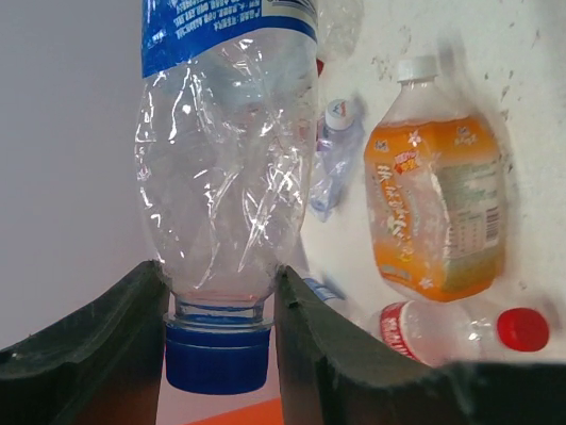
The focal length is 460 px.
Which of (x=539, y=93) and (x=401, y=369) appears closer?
(x=401, y=369)

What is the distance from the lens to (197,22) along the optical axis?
0.377 feet

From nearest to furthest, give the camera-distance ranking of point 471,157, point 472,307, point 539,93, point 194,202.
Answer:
point 194,202
point 539,93
point 471,157
point 472,307

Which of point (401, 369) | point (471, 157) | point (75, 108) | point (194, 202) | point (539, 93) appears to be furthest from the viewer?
point (75, 108)

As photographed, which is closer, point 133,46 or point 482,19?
point 482,19

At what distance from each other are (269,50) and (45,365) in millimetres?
87

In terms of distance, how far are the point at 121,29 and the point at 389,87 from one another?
501 mm

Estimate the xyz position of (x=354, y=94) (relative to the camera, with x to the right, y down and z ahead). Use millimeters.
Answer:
(81, -136, 544)

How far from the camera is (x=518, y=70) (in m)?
0.341

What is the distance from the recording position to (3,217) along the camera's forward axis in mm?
669

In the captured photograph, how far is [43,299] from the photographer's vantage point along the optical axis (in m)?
0.680

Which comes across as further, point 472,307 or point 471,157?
point 472,307

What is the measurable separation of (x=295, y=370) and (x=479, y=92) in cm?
34.7

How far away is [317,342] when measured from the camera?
0.084 meters

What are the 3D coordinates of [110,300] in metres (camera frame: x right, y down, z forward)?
(-0.040, 0.021, 0.103)

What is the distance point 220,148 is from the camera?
114 millimetres

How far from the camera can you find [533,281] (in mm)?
373

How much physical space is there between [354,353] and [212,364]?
0.156 ft

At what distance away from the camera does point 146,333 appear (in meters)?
0.106

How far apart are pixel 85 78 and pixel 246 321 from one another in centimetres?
73.0

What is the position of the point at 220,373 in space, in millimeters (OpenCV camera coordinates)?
(-16, 40, 114)

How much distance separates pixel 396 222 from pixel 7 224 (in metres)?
0.585

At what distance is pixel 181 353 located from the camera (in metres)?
0.114
